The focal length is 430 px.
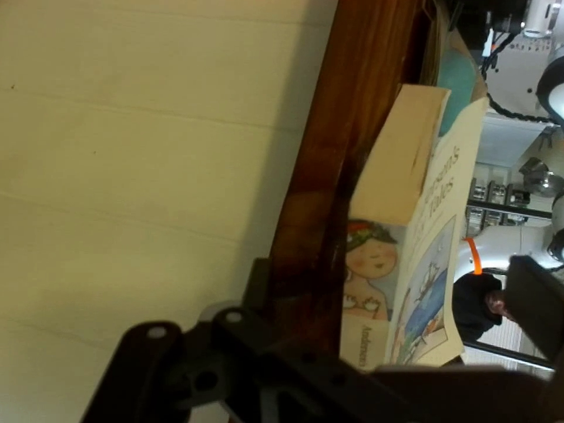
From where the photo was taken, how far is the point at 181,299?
29.7 cm

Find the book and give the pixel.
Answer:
[421,235]

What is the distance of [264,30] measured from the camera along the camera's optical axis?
0.339m

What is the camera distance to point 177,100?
13.50 inches

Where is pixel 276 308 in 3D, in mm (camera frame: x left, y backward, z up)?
(2, -205, -46)

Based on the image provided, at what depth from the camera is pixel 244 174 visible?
31.2cm

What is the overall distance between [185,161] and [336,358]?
0.260 metres

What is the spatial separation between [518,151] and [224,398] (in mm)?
3533

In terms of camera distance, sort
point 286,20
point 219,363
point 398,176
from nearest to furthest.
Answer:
point 219,363, point 398,176, point 286,20

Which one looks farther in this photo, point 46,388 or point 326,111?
point 46,388

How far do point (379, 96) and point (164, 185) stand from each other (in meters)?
0.174

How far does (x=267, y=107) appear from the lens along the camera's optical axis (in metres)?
0.322

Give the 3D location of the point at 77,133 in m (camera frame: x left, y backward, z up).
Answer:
(0.162, -0.358, 0.062)

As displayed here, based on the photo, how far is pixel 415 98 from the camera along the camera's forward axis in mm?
232

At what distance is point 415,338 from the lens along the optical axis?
291 mm

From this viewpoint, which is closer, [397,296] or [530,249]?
[397,296]

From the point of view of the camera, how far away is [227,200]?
1.017 ft

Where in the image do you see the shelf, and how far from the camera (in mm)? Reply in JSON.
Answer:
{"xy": [321, 147], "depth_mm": 223}

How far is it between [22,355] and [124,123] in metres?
0.184
